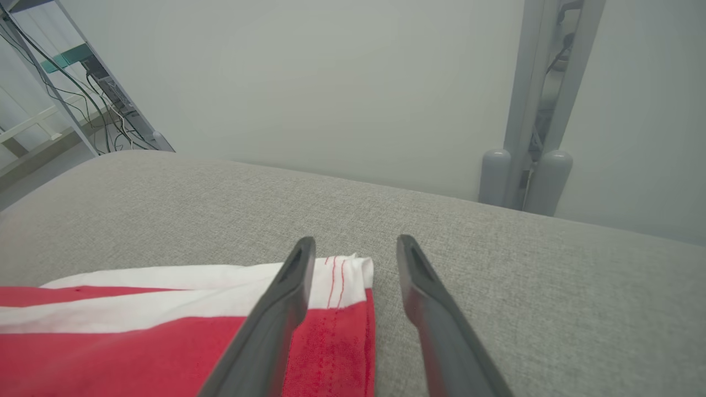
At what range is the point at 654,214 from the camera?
329 mm

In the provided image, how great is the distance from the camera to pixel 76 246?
0.885 ft
